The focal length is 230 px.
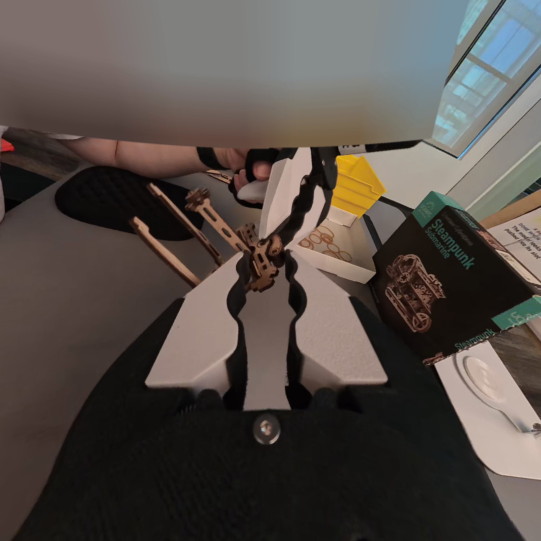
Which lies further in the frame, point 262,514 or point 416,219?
point 416,219

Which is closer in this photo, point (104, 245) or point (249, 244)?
point (249, 244)

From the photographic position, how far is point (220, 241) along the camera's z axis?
0.358 m

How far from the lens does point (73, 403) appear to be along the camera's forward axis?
17.8 centimetres

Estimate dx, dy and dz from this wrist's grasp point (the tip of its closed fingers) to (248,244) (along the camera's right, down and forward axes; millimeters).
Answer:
(-13, -5, 3)

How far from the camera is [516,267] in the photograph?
221 mm

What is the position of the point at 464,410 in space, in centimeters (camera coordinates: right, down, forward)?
(25.5, 18.4, 29.8)

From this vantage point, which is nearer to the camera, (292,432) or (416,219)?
(292,432)

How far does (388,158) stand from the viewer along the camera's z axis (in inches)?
105.83

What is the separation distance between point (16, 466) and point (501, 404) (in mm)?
527

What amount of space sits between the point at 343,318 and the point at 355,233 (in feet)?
1.491

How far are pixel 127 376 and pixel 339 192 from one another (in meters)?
0.501

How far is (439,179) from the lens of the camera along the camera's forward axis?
111.83 inches

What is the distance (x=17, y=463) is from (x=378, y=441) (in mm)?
234

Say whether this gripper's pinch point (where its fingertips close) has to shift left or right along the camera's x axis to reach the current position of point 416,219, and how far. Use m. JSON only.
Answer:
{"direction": "right", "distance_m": 0.218}

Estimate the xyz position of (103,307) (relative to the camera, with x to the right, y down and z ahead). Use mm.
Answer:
(-171, 38, 233)

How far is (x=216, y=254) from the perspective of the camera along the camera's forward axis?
0.161 metres

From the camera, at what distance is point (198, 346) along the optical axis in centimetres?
7.3

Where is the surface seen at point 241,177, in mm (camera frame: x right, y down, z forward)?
(-31, -99, 240)

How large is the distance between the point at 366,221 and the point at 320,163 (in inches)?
17.25

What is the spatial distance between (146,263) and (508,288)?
1.268ft

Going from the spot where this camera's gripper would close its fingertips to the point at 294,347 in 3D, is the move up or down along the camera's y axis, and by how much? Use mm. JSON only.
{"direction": "down", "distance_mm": 38}

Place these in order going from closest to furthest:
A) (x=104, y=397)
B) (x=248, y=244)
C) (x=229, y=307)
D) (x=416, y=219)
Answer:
(x=104, y=397)
(x=229, y=307)
(x=248, y=244)
(x=416, y=219)

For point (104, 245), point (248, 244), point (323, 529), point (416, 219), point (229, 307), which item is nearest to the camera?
point (323, 529)

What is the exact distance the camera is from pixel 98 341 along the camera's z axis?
0.694 feet

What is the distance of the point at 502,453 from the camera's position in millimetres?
275

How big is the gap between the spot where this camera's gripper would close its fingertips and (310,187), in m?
0.090
